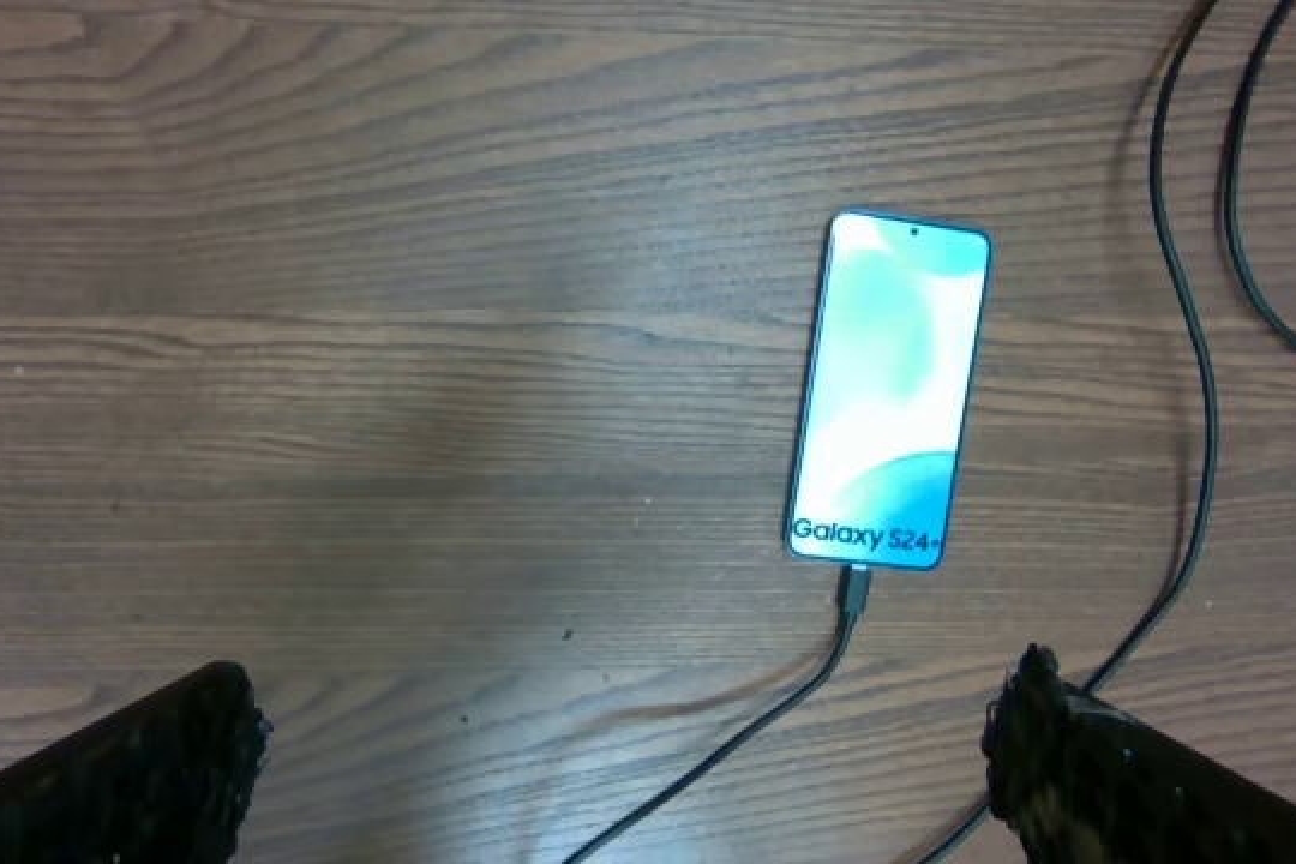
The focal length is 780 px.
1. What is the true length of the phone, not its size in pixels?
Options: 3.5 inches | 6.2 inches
6.2 inches
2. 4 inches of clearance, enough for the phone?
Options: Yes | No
Yes
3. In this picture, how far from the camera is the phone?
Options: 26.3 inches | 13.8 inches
13.8 inches
